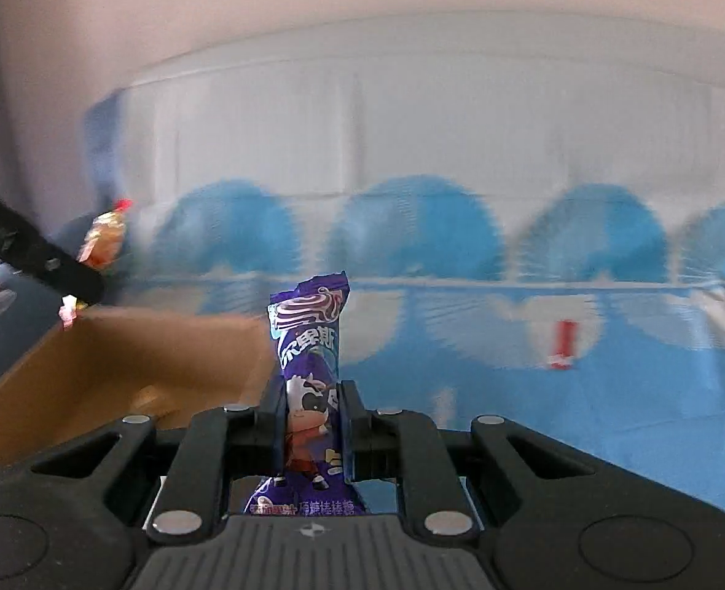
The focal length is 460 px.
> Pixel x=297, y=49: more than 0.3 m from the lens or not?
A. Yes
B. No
A
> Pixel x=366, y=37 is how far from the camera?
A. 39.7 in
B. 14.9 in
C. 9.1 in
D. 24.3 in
D
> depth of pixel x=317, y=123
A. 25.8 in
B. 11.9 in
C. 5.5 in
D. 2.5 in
A
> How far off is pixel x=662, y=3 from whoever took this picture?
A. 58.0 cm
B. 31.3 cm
A
